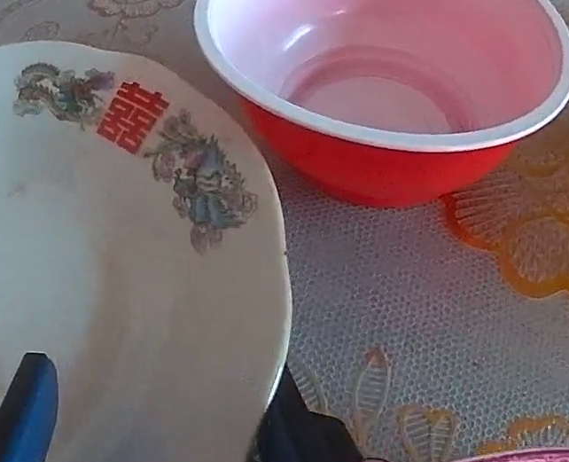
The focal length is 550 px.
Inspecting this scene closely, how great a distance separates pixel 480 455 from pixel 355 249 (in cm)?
7.1

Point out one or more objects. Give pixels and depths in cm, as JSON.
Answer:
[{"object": "red bowl", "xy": [384, 82], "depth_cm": 19.6}]

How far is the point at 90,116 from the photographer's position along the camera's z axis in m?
0.151

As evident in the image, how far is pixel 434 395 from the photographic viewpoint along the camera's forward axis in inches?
5.48

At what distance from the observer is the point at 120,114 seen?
149 millimetres

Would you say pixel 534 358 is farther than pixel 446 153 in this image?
Yes

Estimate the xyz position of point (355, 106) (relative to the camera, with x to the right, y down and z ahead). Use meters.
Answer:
(0.027, -0.044, 0.192)

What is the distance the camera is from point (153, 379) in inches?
4.78

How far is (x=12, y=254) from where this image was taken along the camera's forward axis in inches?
5.88

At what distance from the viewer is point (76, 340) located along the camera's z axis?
13.8 cm

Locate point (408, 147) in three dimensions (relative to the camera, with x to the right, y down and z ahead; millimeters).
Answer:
(28, -18, 119)

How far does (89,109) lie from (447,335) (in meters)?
0.123

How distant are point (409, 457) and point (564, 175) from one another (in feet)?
0.379

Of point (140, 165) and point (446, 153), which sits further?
point (140, 165)

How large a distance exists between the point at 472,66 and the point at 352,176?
7.2 cm

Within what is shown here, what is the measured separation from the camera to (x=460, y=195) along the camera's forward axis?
0.176m

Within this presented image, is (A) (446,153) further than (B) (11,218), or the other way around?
(B) (11,218)

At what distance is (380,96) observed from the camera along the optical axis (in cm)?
19.4
